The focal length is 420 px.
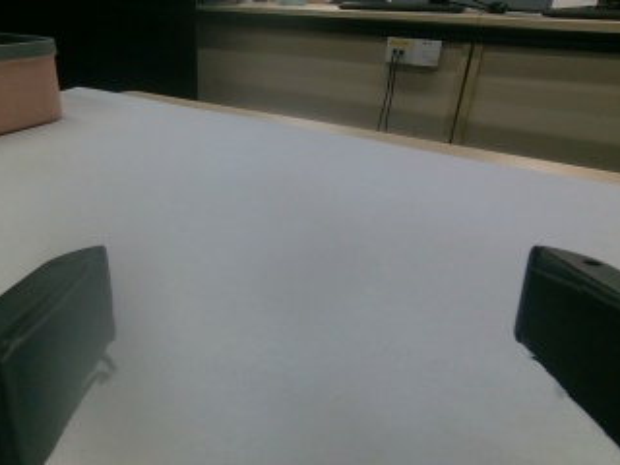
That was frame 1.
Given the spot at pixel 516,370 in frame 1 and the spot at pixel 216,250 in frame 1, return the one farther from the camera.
spot at pixel 216,250 in frame 1

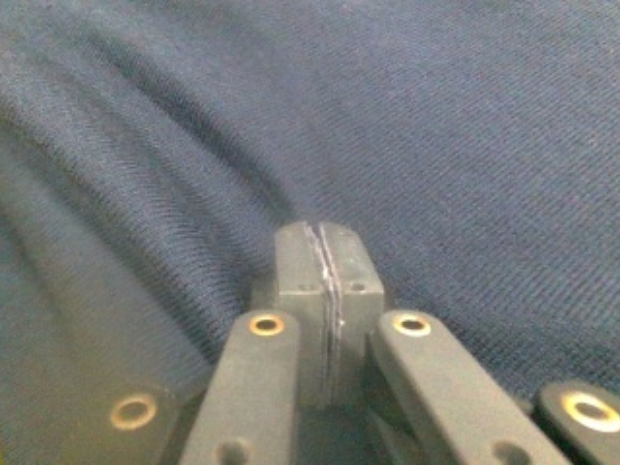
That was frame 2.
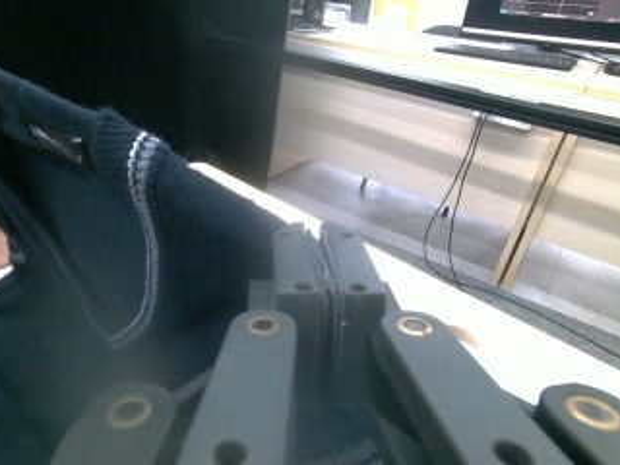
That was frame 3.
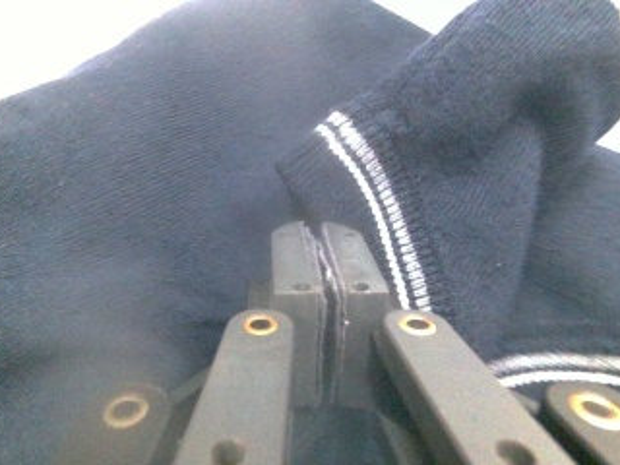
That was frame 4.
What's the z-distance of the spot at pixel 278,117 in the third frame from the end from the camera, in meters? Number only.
0.167

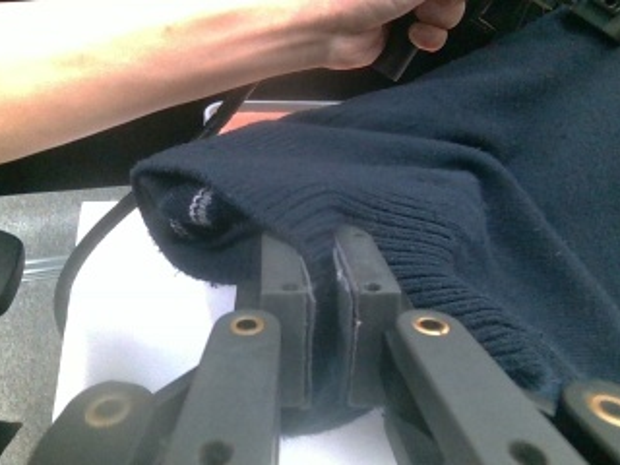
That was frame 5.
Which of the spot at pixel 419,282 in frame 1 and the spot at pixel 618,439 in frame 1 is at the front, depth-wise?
spot at pixel 618,439 in frame 1

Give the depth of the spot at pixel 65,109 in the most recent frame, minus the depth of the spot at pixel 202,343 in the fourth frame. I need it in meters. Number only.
0.080

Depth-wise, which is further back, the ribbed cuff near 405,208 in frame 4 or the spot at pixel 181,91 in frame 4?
spot at pixel 181,91 in frame 4

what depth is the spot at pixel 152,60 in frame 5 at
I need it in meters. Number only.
0.203

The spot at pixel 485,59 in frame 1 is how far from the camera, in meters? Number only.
1.381

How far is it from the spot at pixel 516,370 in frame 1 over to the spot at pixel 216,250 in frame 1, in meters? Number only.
0.173

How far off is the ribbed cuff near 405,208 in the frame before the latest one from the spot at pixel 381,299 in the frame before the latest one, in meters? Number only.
0.049

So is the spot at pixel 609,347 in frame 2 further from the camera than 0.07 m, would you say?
yes

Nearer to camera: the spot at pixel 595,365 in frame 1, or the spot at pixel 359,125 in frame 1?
spot at pixel 595,365 in frame 1

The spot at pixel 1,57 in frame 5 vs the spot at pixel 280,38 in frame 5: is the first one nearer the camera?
yes

